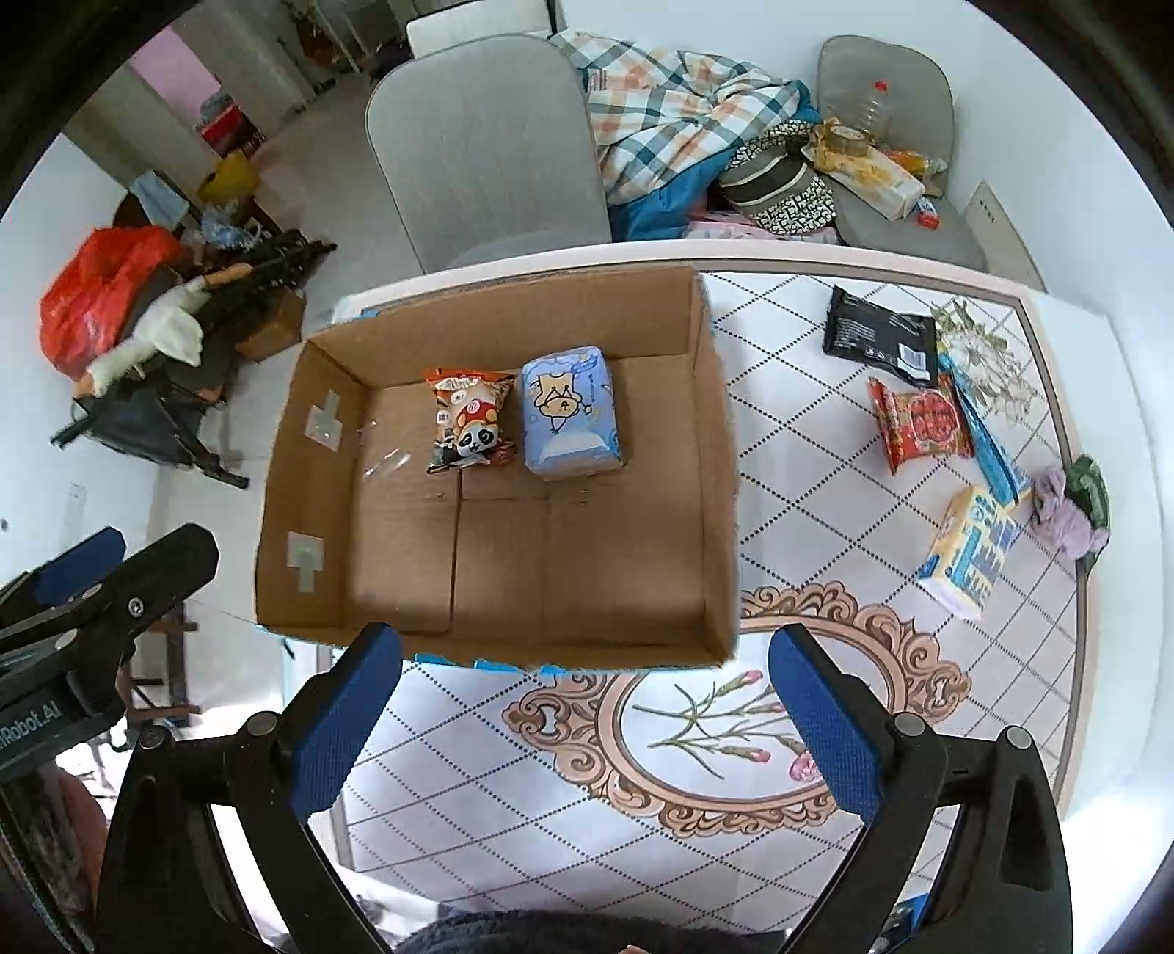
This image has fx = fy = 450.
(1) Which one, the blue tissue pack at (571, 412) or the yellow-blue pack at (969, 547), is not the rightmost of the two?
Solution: the blue tissue pack
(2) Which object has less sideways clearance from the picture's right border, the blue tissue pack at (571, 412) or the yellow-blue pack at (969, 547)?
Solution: the yellow-blue pack
